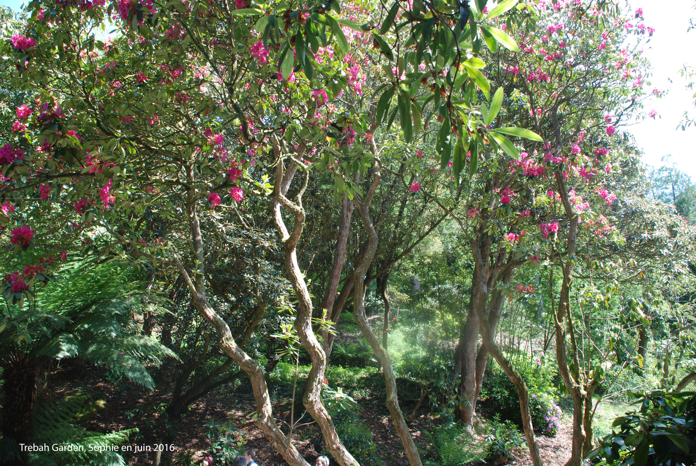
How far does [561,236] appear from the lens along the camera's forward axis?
5.00 m

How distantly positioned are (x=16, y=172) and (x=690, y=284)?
737 centimetres

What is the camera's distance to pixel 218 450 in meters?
4.16

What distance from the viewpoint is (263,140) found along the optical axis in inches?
118

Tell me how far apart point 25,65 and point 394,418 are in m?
3.66

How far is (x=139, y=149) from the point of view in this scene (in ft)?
8.63

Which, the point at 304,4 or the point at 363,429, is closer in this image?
the point at 304,4

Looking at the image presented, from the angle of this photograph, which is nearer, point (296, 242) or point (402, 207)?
point (296, 242)

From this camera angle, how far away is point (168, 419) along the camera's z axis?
4461mm

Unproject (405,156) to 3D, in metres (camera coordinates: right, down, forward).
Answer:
(0.62, -0.83, 3.96)

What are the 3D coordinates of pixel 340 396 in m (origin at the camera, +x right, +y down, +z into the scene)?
(-0.06, 1.27, 2.84)

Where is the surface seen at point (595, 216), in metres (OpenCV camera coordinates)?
(2.51, -0.17, 3.70)

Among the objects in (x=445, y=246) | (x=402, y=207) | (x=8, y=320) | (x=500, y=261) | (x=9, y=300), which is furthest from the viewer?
(x=445, y=246)

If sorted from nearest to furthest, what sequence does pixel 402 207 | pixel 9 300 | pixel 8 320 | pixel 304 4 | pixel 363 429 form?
pixel 304 4 < pixel 8 320 < pixel 9 300 < pixel 363 429 < pixel 402 207

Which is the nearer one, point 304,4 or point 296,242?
point 304,4

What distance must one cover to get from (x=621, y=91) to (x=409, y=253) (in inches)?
196

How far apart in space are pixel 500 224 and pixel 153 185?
3.34 m

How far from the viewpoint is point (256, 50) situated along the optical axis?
2221mm

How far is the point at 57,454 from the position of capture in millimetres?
2996

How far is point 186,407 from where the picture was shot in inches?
187

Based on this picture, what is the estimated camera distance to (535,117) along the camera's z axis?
4.09 m

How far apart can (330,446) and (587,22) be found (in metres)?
5.20

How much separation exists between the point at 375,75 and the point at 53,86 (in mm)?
3235
